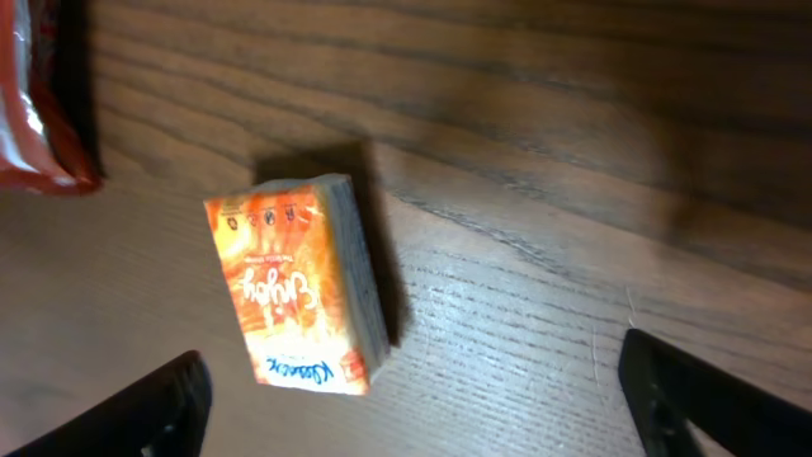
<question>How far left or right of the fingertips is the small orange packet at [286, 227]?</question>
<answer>Left by 37 millimetres.</answer>
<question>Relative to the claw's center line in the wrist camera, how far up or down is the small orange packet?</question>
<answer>Up by 17 millimetres.</answer>
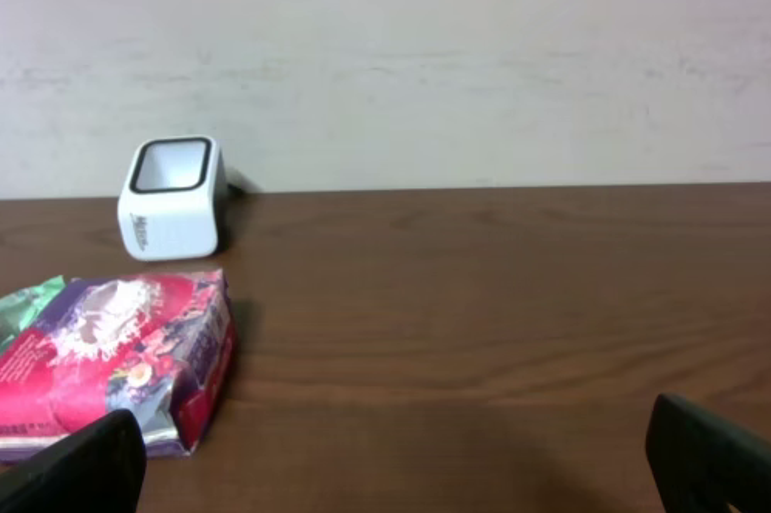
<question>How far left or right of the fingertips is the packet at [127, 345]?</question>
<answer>Left by 150 millimetres.</answer>
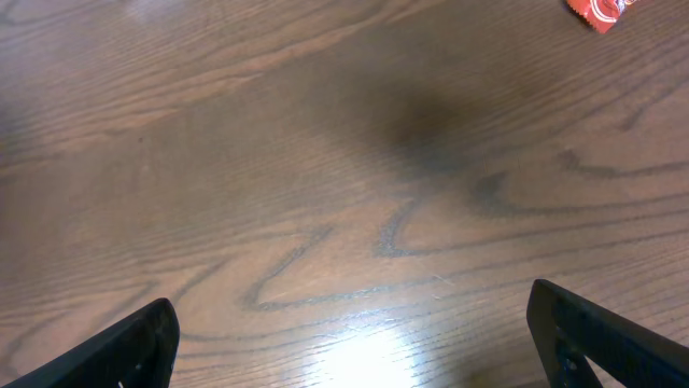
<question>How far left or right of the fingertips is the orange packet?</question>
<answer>Right by 215 millimetres.</answer>
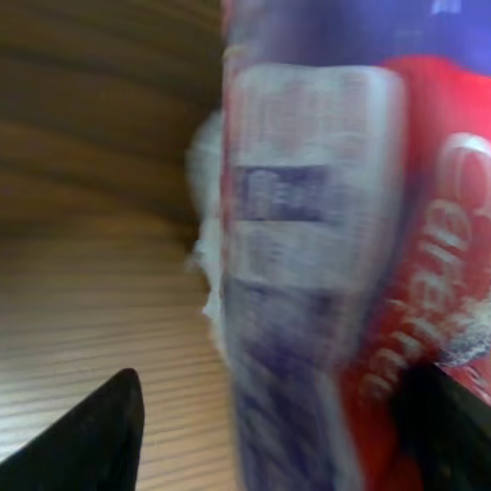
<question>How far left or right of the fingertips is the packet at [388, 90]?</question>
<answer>Right by 21 millimetres.</answer>
